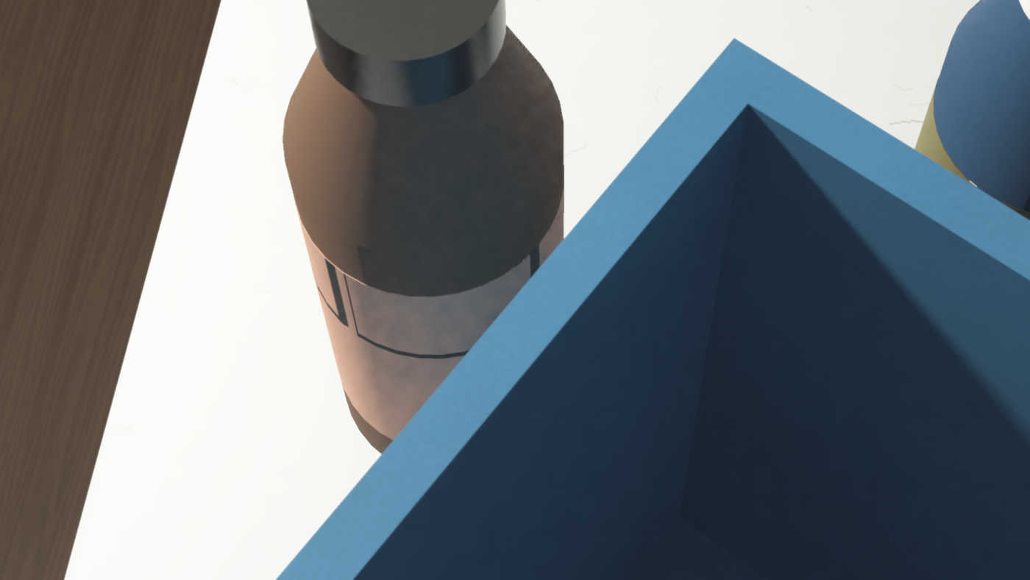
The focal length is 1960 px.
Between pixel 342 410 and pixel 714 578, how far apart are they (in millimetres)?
88

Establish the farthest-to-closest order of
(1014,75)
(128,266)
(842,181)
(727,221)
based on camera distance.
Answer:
1. (128,266)
2. (1014,75)
3. (727,221)
4. (842,181)

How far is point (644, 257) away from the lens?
261 mm

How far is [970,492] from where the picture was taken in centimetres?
30.8

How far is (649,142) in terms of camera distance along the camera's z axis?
0.846ft

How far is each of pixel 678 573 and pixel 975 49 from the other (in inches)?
5.04

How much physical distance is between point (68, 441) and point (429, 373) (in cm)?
106.3

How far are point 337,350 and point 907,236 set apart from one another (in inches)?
6.14

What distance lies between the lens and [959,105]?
0.346m

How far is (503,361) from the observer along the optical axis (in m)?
0.245

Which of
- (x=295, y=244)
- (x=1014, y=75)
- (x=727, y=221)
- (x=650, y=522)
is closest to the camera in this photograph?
(x=727, y=221)

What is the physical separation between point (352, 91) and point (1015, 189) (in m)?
0.125

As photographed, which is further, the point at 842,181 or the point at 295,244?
the point at 295,244

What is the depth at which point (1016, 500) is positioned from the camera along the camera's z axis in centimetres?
29.9

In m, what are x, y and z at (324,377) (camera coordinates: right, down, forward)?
(-0.042, 0.019, 0.429)

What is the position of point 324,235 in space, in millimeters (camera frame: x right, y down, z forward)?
(-32, -9, 331)

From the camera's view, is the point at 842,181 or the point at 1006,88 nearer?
the point at 842,181

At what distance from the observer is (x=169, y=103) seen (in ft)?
4.927

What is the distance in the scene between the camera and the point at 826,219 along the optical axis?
27.0 centimetres

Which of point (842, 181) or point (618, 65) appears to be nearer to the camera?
point (842, 181)

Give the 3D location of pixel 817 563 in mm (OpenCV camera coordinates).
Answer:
(58, 53, 378)

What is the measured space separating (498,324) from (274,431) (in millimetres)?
186

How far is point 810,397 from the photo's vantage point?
1.050 ft
